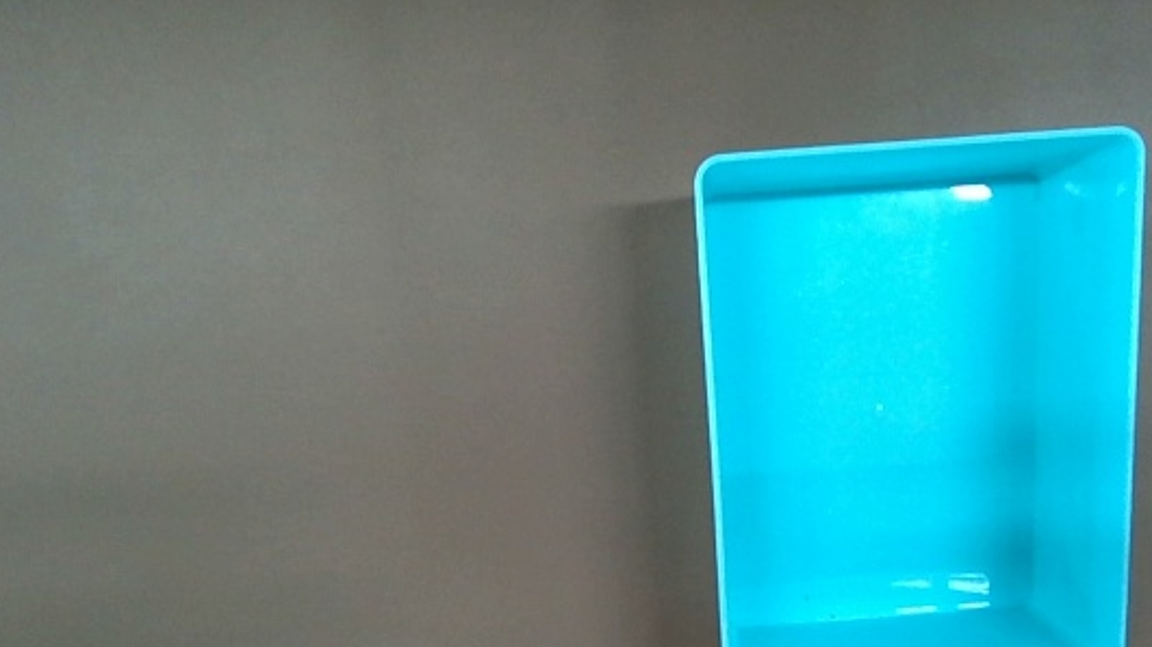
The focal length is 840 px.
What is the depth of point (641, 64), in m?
0.53
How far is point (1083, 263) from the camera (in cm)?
49.8
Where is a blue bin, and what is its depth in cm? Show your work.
Position in the image: (923, 302)
Edges: (709, 432), (1134, 407)
Apparent size = sqrt((1134 - 709)^2 + (432 - 407)^2) = 426 px
Real size: about 25.3 cm
Distance = focal length * real size / apparent size = 840 * 25.3 / 426 = 49.9 cm
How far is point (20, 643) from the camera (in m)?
0.59
